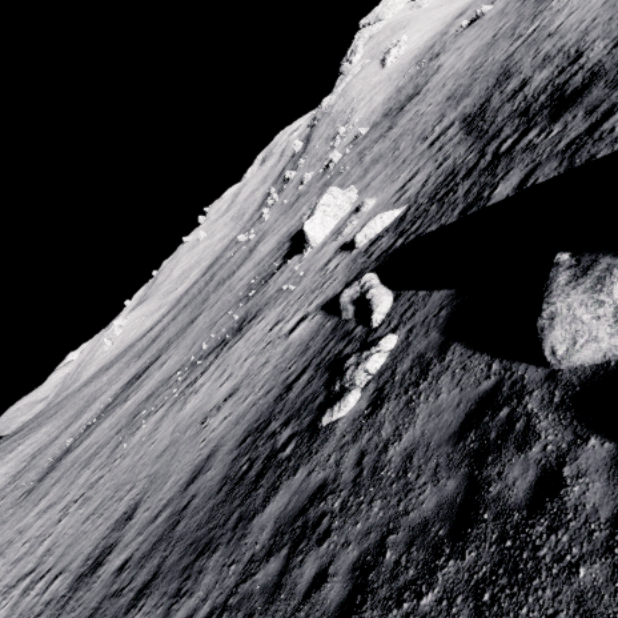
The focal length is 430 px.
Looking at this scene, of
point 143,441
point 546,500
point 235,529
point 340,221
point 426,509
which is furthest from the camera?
point 340,221

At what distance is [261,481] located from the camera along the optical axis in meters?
11.3

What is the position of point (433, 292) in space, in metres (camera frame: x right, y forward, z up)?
(3.45, 11.61, 0.46)

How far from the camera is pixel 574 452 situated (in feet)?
16.6

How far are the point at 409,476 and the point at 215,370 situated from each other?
64.2 ft

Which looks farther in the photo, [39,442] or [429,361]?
[39,442]

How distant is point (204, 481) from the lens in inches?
570

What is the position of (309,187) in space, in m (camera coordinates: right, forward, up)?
(0.19, 68.74, 19.69)

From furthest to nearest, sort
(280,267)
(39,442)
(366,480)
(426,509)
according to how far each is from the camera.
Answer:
1. (39,442)
2. (280,267)
3. (366,480)
4. (426,509)

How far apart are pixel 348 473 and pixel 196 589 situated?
4.68m

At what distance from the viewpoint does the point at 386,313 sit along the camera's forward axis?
13.1 meters

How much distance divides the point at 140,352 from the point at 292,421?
5794 centimetres

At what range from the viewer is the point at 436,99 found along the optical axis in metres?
40.1

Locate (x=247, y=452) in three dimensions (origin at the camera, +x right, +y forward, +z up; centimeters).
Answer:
(-194, 1358, -452)

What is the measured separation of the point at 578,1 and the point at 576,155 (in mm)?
24738

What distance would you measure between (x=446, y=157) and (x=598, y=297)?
61.0ft

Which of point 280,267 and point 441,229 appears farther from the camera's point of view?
point 280,267

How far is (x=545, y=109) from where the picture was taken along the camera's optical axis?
53.2 ft

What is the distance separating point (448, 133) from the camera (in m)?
27.1

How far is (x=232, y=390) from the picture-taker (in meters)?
20.1

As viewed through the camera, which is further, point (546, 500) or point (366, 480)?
point (366, 480)

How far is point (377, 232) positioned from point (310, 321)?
20.3 feet

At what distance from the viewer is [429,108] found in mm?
39316
